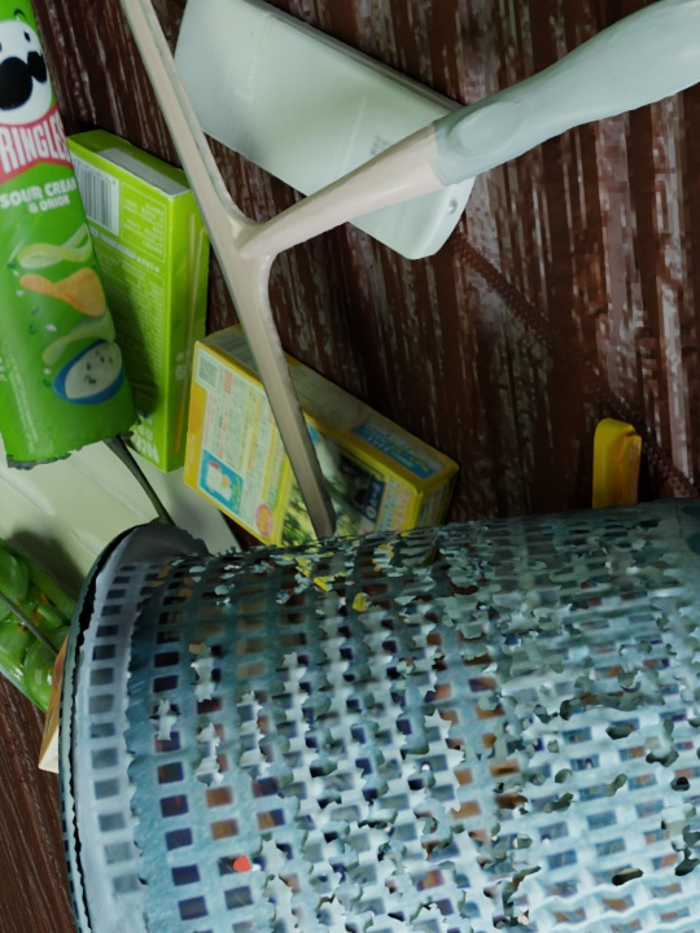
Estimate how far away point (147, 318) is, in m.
0.590
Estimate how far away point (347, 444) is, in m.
0.535
